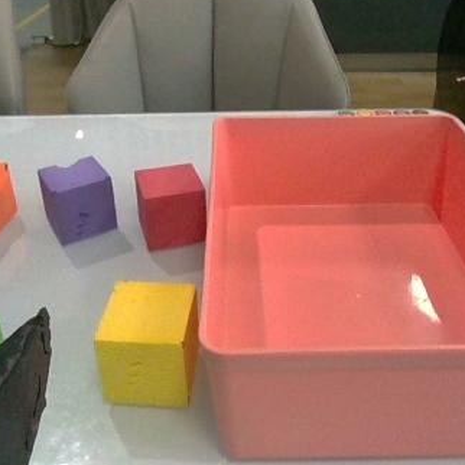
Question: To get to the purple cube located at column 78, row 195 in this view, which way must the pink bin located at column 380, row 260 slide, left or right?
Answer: Left.

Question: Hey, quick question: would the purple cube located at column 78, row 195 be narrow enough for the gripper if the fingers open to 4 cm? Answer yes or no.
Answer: No.

